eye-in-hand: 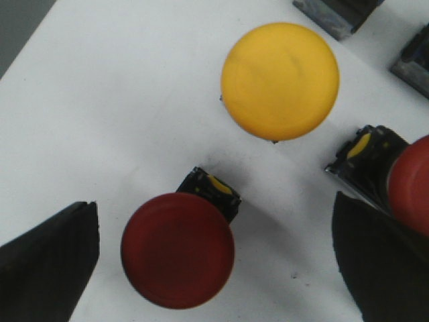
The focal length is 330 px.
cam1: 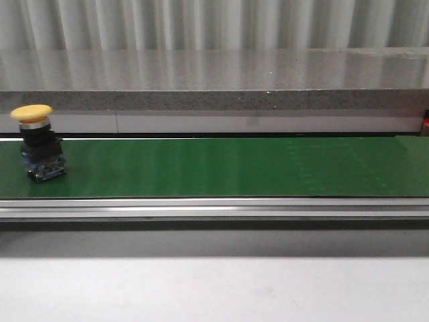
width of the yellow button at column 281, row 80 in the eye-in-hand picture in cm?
3.8 cm.

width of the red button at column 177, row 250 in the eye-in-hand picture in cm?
3.8 cm.

